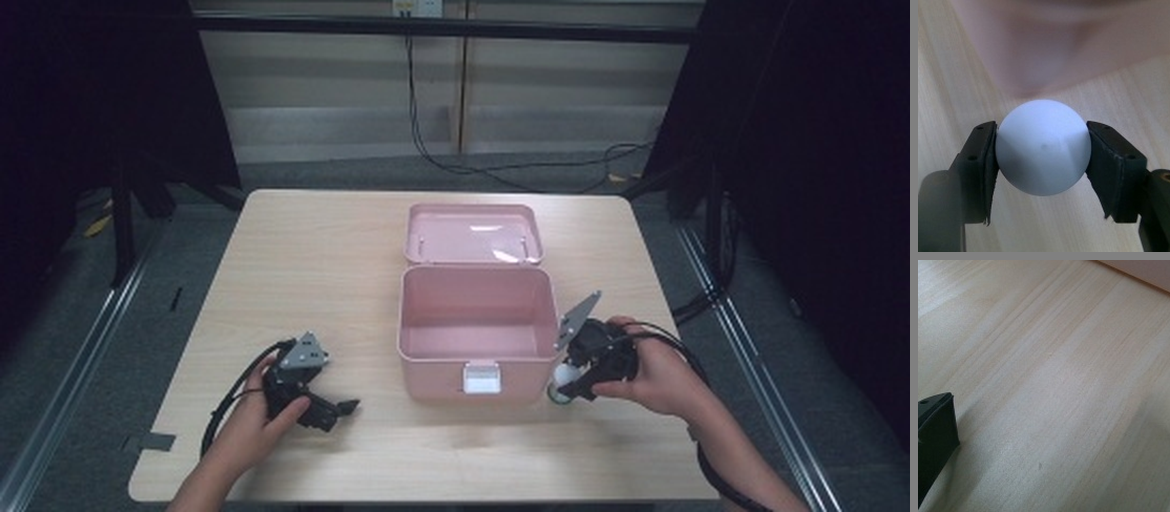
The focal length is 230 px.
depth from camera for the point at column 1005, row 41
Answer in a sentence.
The depth is 14.6 centimetres.
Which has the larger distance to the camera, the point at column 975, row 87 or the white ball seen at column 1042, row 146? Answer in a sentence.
That would be the point at column 975, row 87.
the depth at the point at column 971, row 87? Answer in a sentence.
The camera is 14.4 centimetres from the point at column 971, row 87.
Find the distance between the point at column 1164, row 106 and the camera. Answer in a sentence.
It's about 16.1 centimetres away.
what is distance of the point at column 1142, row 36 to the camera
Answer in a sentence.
The depth is 15.7 centimetres.
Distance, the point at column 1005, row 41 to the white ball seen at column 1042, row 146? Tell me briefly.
roughly 8.8 centimetres
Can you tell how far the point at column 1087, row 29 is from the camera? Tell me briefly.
Around 15.3 centimetres.
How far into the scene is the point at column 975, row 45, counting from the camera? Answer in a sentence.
I'd say 14.4 centimetres.
